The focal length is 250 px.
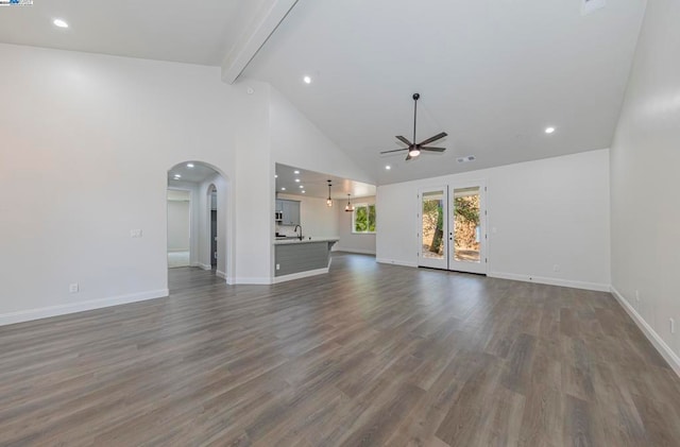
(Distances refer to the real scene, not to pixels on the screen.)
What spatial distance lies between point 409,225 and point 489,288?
3.28m

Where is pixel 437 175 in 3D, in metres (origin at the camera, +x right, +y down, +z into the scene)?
(2.88, -1.42, 7.36)

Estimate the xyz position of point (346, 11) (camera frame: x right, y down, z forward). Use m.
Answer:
(0.10, -3.07, 3.59)

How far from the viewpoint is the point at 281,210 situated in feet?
32.0

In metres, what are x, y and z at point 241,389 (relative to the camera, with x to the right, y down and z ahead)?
(-0.79, 1.33, 2.00)

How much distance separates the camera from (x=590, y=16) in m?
2.99

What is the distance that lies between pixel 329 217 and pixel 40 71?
9.79m

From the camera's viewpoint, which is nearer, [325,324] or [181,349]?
[181,349]

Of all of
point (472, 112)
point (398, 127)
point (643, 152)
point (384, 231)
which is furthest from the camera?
point (384, 231)

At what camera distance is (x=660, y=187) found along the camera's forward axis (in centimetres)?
251

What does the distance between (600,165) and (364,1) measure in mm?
5552

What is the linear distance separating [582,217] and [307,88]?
641cm

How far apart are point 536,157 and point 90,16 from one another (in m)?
8.21

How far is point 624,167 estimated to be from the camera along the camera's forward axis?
3.86 meters

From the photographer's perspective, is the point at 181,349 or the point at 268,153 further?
the point at 268,153

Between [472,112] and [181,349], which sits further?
[472,112]

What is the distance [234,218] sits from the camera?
5391 millimetres

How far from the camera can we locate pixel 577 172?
17.4ft

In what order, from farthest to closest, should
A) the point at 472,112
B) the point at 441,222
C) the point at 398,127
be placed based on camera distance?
the point at 441,222 → the point at 398,127 → the point at 472,112

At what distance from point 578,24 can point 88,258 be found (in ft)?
24.6

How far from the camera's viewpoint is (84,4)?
3039 millimetres

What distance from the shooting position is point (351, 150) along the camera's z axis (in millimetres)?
7082

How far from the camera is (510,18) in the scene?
319cm
